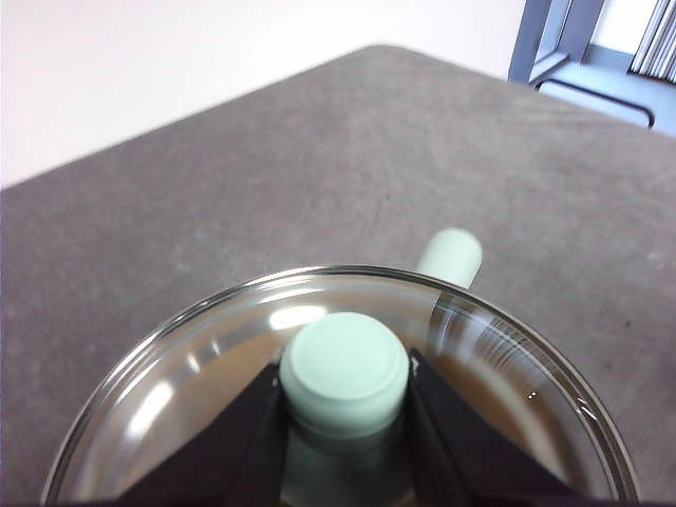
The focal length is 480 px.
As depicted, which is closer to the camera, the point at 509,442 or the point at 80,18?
the point at 509,442

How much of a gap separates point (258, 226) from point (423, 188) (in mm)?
184

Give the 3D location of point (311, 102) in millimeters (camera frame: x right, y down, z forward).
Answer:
(-48, -208, 660)

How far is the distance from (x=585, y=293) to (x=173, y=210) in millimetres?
386

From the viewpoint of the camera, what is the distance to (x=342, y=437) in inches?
3.80

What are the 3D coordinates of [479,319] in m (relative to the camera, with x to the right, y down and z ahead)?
(0.045, 0.022, 0.163)

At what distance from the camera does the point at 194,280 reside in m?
0.403

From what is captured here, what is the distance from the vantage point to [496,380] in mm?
153

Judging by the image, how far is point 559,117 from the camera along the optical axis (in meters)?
0.660

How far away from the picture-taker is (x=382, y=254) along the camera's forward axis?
1.441ft

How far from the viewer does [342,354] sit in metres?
0.100

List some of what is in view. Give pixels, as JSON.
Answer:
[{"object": "glass dome", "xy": [190, 390]}]

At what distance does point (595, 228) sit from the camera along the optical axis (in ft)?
1.577

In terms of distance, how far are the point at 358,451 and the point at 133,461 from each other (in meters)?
0.080

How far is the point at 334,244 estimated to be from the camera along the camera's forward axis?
446mm

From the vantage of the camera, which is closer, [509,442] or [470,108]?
[509,442]

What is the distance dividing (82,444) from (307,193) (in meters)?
0.386

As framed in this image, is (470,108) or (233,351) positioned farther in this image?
(470,108)
